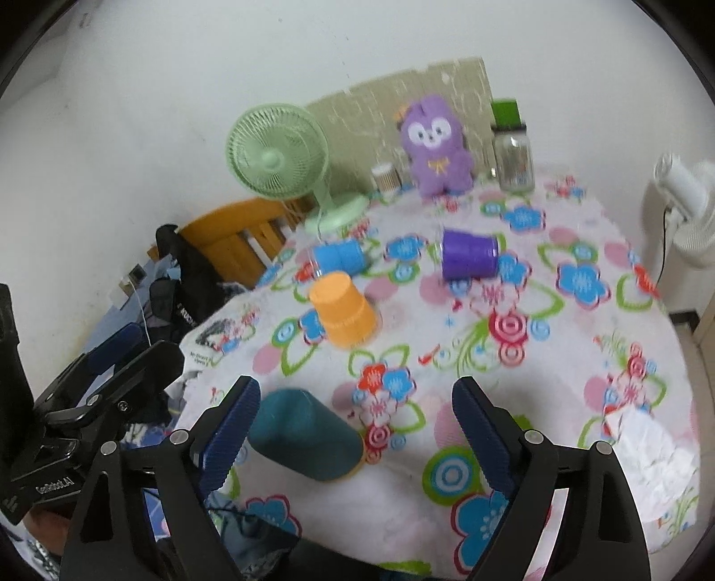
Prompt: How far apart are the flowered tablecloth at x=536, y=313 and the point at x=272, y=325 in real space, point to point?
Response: Just about 396 mm.

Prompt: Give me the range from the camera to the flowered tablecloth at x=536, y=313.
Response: The depth is 269 mm.

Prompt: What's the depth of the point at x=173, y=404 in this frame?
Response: It's roughly 788 mm from the lens.

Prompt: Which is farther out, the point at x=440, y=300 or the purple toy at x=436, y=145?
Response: The purple toy at x=436, y=145.

